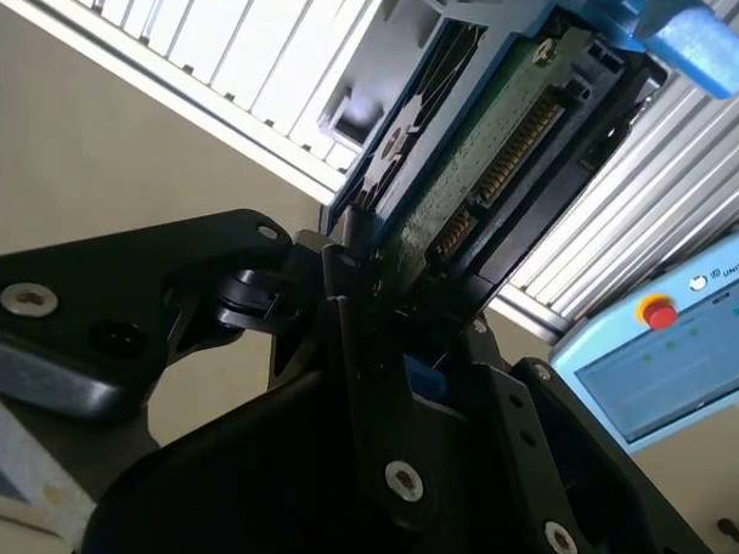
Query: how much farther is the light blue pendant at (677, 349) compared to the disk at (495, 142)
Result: The gap is 41.9 centimeters.
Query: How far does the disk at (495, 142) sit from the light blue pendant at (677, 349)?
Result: Roughly 53.5 centimeters in a straight line.
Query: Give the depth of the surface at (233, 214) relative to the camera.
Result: About 11.1 centimeters from the camera.
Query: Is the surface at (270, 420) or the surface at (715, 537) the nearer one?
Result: The surface at (270, 420) is in front.
